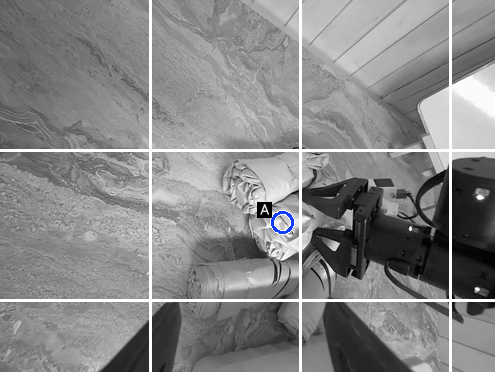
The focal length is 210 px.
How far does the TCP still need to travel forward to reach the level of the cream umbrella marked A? 15.6 centimetres
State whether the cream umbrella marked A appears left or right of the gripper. right
